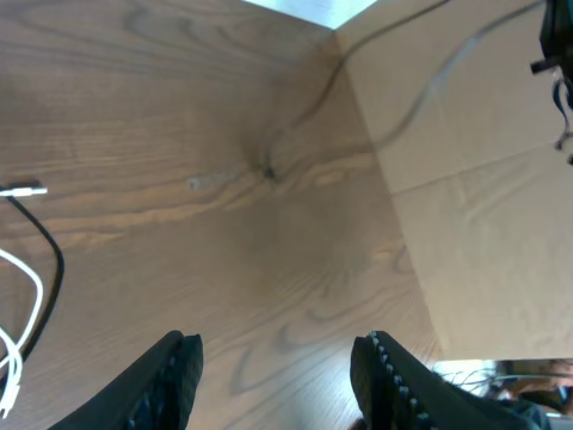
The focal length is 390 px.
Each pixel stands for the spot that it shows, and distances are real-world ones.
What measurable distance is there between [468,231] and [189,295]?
629mm

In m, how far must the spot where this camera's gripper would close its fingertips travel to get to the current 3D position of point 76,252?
0.343

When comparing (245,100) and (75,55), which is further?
(245,100)

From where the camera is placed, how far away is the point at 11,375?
1.015 feet

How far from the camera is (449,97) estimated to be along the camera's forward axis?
0.800 meters

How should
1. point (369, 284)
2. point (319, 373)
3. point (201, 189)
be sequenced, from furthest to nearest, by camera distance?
point (369, 284), point (319, 373), point (201, 189)

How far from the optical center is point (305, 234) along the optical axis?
0.641 m

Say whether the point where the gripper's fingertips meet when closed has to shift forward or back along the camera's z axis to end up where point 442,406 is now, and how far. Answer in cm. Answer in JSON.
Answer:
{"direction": "back", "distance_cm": 3.4}

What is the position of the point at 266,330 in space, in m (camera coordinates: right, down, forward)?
(-0.027, 0.157, 0.529)

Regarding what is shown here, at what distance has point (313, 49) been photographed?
2.699 feet

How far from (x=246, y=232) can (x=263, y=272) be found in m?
0.062

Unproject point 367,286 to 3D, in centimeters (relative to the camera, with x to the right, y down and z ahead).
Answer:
(15.3, 13.5, 74.2)

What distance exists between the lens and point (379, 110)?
2.929ft

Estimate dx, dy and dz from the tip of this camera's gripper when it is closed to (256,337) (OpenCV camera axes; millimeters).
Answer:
(-38, 128, 416)

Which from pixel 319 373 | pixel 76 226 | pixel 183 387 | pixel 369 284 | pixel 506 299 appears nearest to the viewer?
pixel 183 387

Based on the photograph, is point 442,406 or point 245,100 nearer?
point 442,406

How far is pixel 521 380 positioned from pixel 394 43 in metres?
3.391

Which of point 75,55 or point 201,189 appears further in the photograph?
point 201,189

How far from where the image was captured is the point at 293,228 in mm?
623

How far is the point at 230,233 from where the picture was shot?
52.4 cm

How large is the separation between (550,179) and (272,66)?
555mm

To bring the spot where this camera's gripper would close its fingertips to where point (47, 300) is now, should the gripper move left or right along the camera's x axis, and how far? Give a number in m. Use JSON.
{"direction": "left", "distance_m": 0.214}

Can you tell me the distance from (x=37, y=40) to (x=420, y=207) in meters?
0.759

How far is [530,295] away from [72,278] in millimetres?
817

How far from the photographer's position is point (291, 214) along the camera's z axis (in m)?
0.630

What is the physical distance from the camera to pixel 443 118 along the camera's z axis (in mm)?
814

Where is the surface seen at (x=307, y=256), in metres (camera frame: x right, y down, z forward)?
(0.033, 0.067, 0.632)
